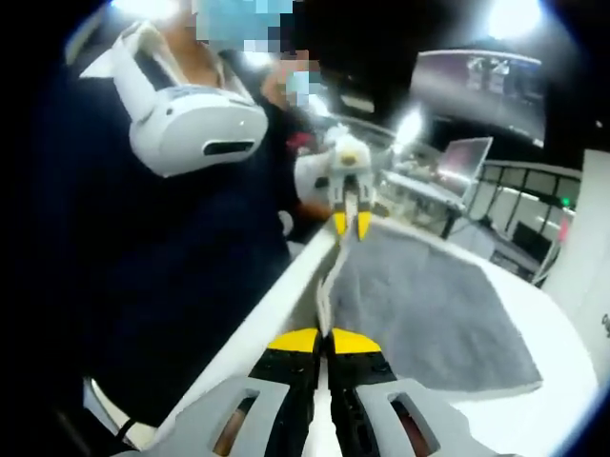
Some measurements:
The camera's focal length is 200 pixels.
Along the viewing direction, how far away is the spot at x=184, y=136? 10.7 centimetres
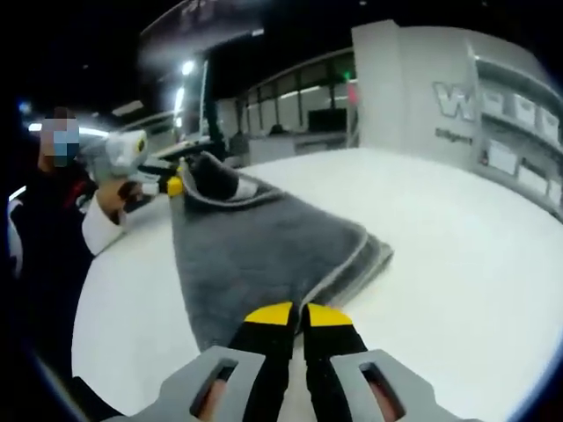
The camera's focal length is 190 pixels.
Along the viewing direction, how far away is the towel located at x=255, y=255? 16.5 centimetres
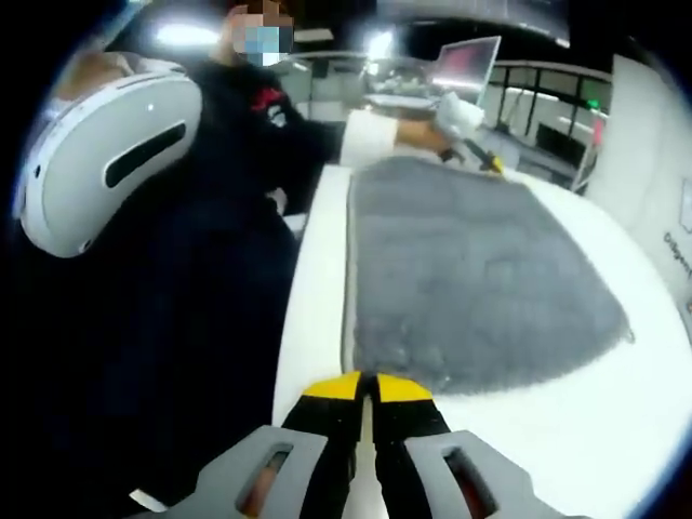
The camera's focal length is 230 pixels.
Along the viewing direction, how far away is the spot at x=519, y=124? 276.7 centimetres
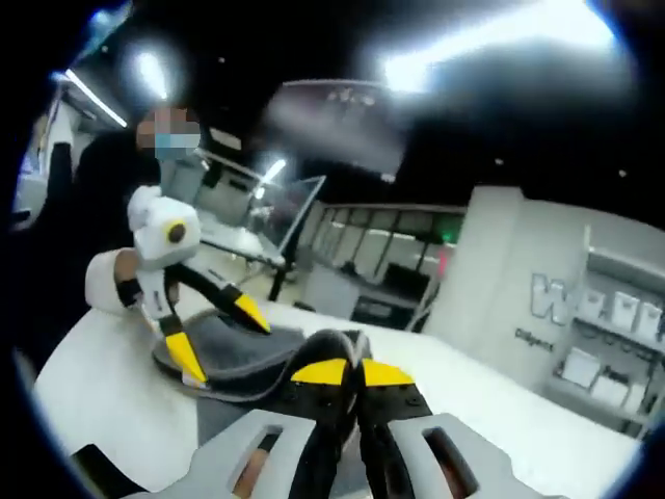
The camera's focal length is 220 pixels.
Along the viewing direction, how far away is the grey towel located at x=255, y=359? 28.0 centimetres
